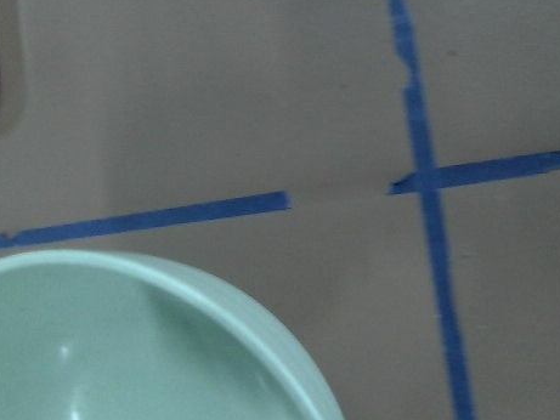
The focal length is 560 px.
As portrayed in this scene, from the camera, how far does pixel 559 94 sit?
0.24m

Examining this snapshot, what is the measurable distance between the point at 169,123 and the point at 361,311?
0.488 feet

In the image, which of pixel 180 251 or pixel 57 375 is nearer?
pixel 57 375

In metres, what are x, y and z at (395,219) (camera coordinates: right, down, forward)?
(0.056, 0.004, 0.273)

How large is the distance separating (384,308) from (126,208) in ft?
0.52

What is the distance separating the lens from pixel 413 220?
0.885 feet

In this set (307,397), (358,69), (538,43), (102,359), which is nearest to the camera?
(307,397)

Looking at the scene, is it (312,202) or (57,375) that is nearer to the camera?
(57,375)

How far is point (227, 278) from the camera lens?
30.8 cm

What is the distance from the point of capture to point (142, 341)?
0.19 m

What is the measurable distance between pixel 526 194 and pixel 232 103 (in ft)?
0.51

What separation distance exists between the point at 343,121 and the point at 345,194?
0.121 feet

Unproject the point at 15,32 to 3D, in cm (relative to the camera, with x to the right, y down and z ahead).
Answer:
(-16.8, -11.3, 36.0)

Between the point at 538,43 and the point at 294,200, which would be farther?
the point at 294,200

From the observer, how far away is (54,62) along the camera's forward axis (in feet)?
1.14

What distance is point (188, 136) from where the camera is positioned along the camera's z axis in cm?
31.5

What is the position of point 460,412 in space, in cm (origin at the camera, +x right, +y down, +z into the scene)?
(8.5, 9.5, 26.5)

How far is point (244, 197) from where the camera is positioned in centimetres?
30.3

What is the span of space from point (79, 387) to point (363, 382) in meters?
0.14

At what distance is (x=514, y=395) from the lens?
25.6 cm

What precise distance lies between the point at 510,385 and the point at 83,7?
31.4cm

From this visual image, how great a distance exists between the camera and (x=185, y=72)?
31.5 centimetres

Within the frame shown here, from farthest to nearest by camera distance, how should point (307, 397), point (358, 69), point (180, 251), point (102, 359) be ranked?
point (180, 251), point (358, 69), point (102, 359), point (307, 397)
